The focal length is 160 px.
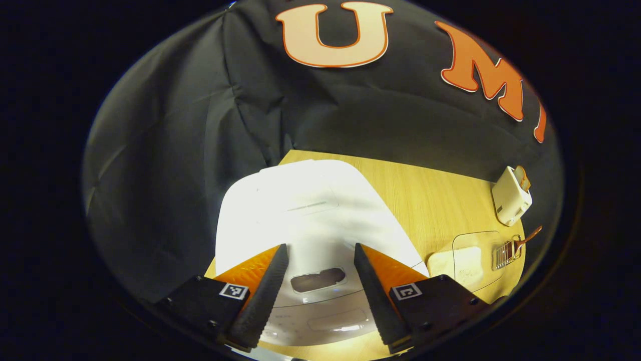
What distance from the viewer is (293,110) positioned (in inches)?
18.13

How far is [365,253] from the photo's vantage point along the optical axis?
129 millimetres

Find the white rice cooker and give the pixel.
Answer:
[300, 210]

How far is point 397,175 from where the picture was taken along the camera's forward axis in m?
0.467

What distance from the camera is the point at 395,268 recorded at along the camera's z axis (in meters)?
0.096

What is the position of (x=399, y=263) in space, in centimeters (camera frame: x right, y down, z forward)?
(6.5, 7.4, 10.5)

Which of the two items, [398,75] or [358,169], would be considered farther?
[358,169]

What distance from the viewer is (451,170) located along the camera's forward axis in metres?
0.436

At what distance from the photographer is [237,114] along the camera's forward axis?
1.503 ft

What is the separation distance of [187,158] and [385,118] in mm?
626

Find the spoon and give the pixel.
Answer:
(531, 234)

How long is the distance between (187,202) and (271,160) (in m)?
0.384

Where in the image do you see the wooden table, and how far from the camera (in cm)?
(430, 195), 39.1 cm

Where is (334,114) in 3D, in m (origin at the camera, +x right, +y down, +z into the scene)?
(0.041, -0.231, 0.423)

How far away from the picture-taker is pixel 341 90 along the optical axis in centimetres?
34.7

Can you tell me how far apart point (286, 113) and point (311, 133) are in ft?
0.384

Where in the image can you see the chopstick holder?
[504, 250]

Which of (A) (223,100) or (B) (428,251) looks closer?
(B) (428,251)

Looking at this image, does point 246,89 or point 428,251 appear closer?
point 428,251

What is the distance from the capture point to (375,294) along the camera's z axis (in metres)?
0.074

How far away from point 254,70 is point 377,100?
0.390 metres
